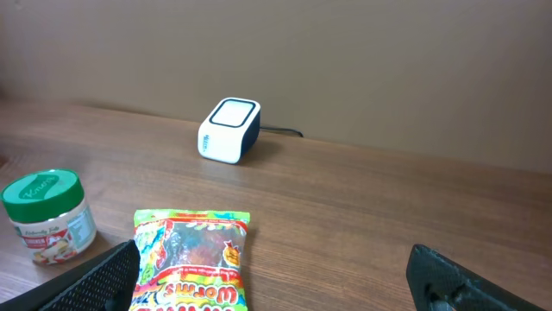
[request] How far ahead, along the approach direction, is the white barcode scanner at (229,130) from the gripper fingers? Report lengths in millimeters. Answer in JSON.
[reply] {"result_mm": 399}
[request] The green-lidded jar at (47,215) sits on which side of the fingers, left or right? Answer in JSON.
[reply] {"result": "left"}
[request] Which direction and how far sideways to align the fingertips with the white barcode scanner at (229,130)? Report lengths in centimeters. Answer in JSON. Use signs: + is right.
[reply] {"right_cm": -8.0}
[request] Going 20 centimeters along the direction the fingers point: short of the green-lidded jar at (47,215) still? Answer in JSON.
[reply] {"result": false}
